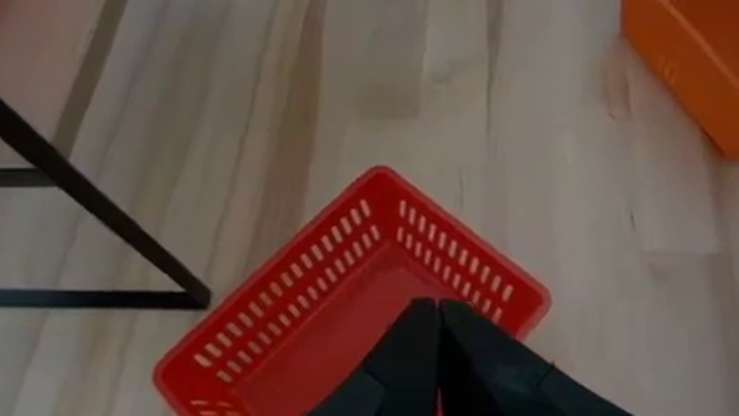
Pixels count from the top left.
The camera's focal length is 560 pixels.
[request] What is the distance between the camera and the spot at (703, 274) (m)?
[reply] About 0.301 meters
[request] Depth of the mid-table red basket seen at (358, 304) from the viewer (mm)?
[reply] About 314 millimeters
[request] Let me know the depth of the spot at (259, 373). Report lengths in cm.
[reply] About 30.1 centimeters
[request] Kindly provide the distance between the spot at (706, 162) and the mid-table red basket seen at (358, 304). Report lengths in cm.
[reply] About 22.9 centimeters
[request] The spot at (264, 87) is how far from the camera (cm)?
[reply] About 40.5 centimeters
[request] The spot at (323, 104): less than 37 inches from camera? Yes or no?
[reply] Yes
